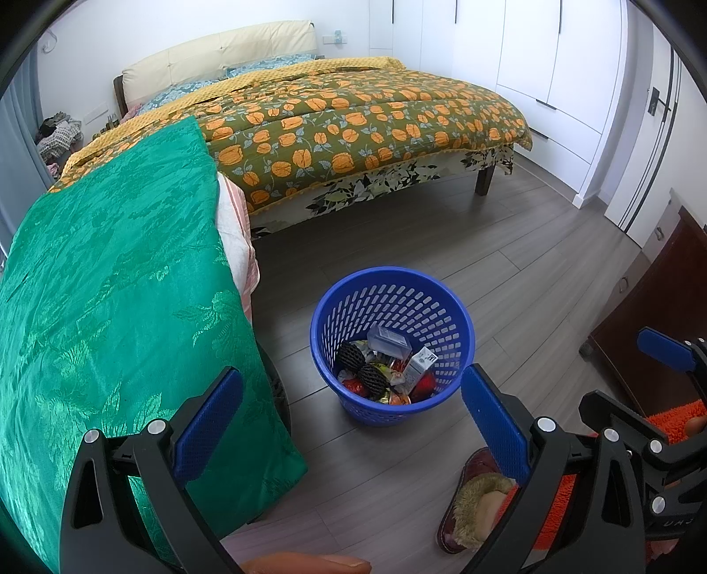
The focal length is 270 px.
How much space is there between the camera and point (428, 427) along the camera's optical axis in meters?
0.539

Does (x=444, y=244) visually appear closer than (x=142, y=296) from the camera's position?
No

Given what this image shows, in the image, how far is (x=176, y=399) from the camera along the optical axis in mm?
120

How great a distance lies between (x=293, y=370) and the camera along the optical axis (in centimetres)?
62.4

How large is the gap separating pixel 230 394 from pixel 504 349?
0.722 metres

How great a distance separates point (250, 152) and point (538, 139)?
5.482 ft

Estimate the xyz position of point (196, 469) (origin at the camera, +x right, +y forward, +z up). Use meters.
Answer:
(-0.049, 0.061, -0.054)

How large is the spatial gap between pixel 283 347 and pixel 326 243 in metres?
0.385

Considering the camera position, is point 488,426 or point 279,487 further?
point 279,487

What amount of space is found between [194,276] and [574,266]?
1229 mm

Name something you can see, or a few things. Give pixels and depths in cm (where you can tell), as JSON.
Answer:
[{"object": "green patterned cloth", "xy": [115, 300]}, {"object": "grey wood-plank floor", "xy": [508, 247], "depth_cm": 88.5}, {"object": "blue perforated plastic waste basket", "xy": [392, 345], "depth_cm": 55.0}, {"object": "orange-flowered quilt", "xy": [354, 128], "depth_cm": 53.0}, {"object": "small white carton", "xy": [420, 362], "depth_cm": 49.5}, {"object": "dark wooden cabinet", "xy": [654, 318]}]

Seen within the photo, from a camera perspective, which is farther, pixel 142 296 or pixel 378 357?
pixel 378 357

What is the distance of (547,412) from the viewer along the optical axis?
0.523m

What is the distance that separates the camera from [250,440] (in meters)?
0.141

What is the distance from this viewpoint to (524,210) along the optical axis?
105.2cm

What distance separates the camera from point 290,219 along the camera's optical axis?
688mm

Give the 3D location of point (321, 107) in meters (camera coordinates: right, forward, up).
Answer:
(-0.073, 0.522, 0.444)

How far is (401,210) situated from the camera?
3.264ft
